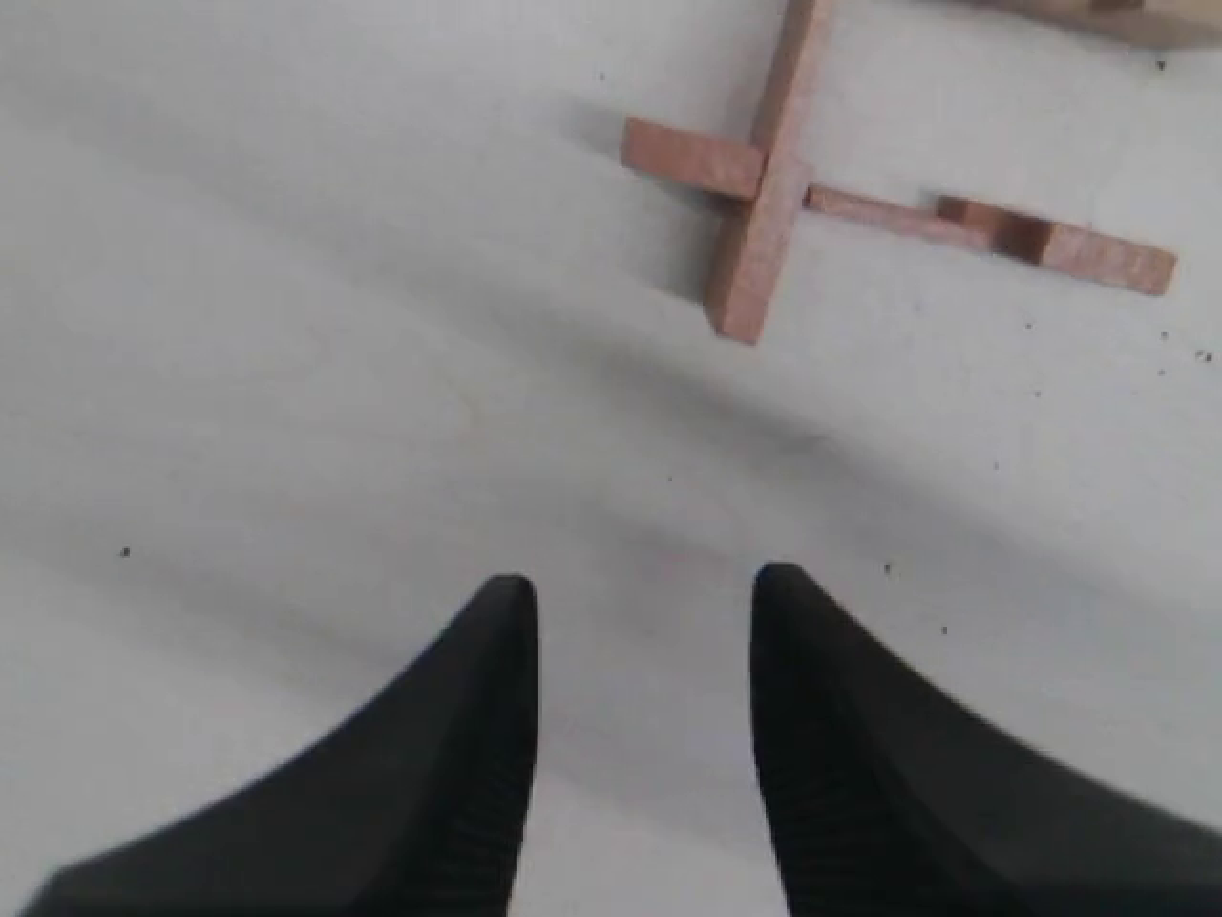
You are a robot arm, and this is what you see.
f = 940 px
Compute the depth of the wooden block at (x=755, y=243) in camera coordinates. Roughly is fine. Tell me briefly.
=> It's about 13 cm away.
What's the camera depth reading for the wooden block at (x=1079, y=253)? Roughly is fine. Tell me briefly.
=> 13 cm from the camera.
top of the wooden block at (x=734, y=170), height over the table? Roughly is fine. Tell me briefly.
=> Its top is 2 cm up.
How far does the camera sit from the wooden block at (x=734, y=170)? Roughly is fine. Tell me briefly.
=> 13 cm, roughly.
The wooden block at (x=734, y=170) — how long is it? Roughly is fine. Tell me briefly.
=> It comes to about 2 cm.
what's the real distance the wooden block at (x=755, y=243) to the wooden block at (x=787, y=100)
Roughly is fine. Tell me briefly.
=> 2 cm
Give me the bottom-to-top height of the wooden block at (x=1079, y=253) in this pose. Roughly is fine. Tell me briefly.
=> It stands 2 cm high.
